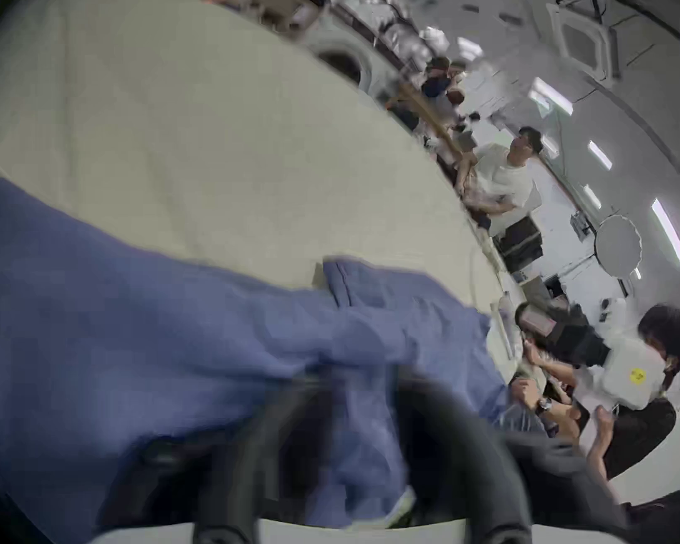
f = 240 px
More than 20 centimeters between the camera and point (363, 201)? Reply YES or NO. YES
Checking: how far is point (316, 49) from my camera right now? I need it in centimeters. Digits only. 87.5
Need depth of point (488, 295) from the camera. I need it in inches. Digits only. 21.0
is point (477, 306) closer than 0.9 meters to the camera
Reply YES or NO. YES
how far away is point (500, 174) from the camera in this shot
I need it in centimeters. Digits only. 128.0
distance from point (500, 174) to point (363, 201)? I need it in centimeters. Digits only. 156.7
